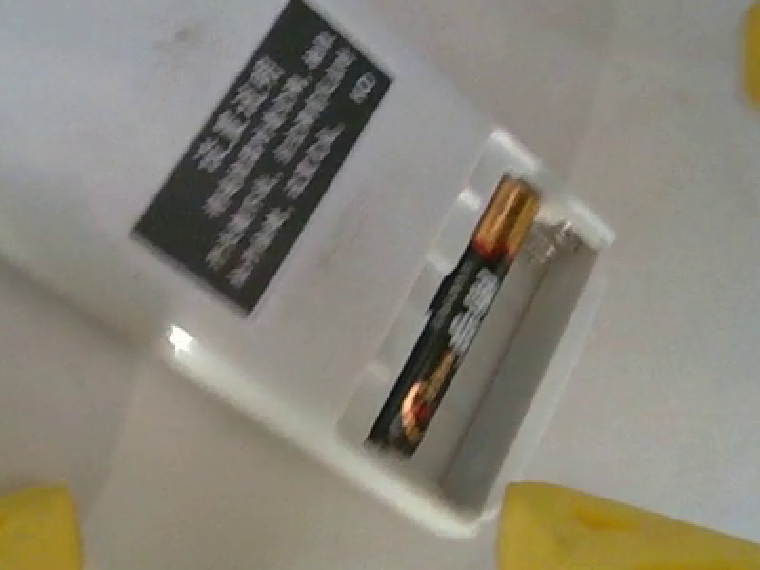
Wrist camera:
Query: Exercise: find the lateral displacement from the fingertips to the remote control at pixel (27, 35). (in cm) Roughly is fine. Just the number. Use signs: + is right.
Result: -3
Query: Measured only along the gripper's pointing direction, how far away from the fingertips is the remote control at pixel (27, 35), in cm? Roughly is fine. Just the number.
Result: 1
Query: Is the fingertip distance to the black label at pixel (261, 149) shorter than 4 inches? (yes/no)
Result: yes
